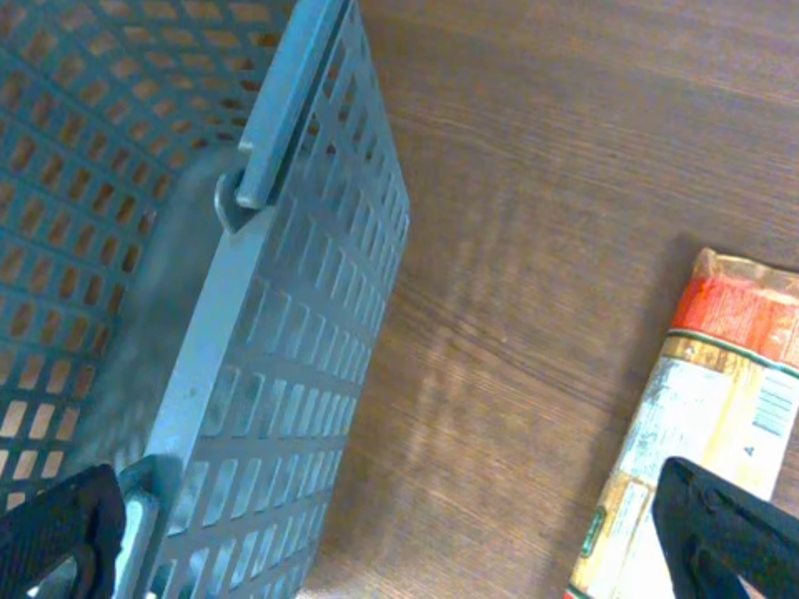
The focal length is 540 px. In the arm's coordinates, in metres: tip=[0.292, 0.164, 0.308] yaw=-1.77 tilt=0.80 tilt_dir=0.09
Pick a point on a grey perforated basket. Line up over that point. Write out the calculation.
Grey perforated basket: pixel (133, 210)
Going straight down, the gripper lands at: (513, 476)
Offset right in the picture ≈ -0.299 m
Offset up in the picture ≈ 0.210 m
Picture right, in the arm's axes = (cos(yaw), sin(yaw)) = (cos(-1.77), sin(-1.77)) = (-0.198, -0.980)
Picture up, in the arm's axes = (-sin(yaw), cos(yaw)) = (0.980, -0.198)
Move = offset right × picture right + offset up × picture up = -0.299 × (-0.198, -0.980) + 0.210 × (0.980, -0.198) = (0.265, 0.251) m
Target = tip + move = (0.292, 0.164) + (0.265, 0.251) = (0.557, 0.415) m
Distance to move = √(0.265² + 0.251²) = 0.365 m
Lined up before the move (within 0.02 m)? 0.365 ≥ 0.02, so no
